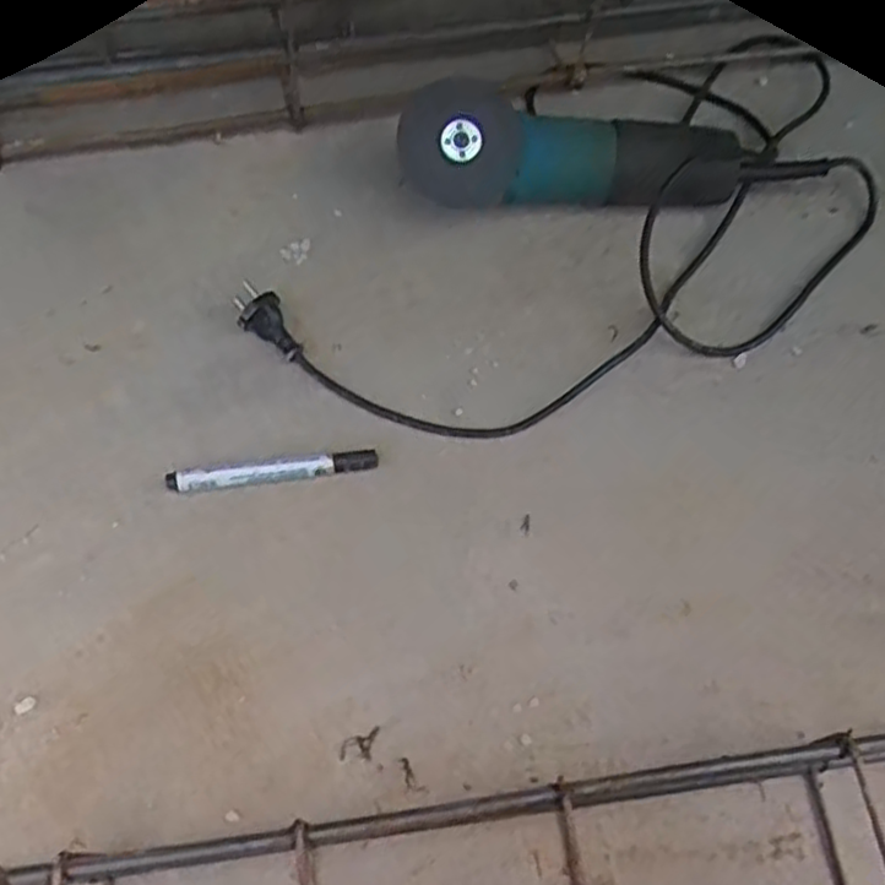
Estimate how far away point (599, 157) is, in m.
0.646
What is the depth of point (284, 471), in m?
0.603
